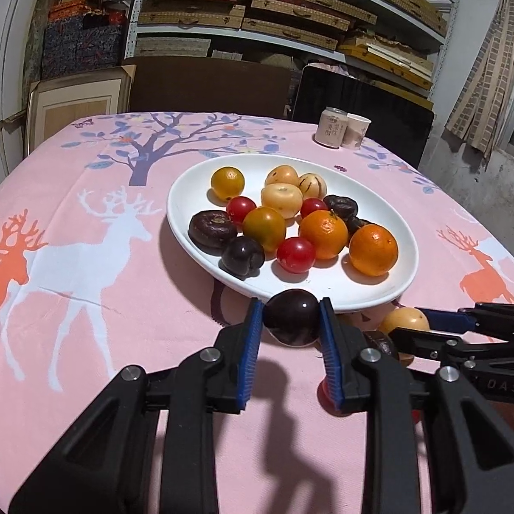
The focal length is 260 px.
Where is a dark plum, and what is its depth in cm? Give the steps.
Position in the image: (291, 316)
Opposite edges: (291, 289), (291, 346)
Apparent span = 346 − 289 = 57 px
True span ≈ 2.8 cm
Distance from the camera = focal length × true span ÷ apparent span = 260 × 2.8 ÷ 57 = 12.8 cm
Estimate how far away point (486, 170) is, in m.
1.23
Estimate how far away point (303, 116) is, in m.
1.27
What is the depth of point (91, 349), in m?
0.12
